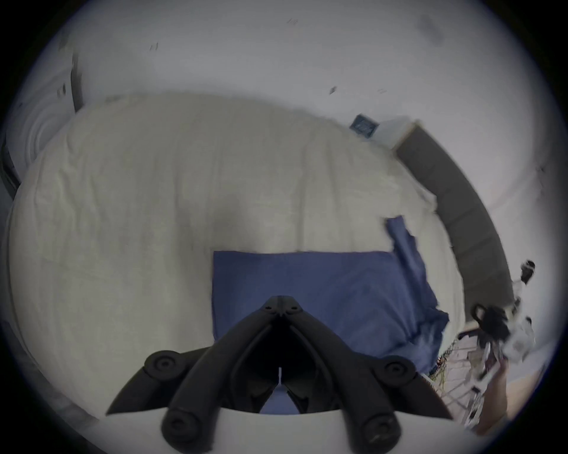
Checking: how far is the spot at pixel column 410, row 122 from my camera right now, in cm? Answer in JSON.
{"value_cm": 79.0}

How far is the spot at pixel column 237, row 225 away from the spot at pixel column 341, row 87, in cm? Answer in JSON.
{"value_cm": 93.2}

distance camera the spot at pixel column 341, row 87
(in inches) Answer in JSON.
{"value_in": 26.1}

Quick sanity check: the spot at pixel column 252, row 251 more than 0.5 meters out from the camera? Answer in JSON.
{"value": false}

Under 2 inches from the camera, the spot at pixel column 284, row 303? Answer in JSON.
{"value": false}

